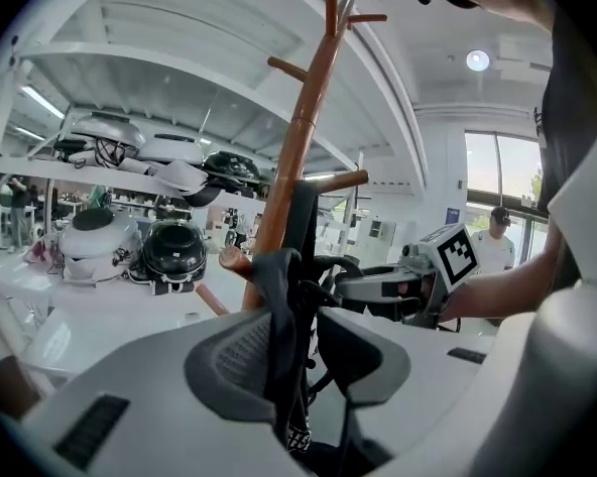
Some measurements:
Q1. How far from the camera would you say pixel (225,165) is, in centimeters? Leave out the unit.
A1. 59.8

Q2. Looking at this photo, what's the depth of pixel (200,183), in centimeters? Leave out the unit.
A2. 42.2

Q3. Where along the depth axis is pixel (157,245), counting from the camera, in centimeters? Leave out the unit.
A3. 53.6

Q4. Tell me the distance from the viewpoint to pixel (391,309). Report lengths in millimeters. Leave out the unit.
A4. 183

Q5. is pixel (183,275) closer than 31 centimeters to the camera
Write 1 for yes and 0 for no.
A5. 0

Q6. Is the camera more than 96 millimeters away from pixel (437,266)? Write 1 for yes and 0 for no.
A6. 1

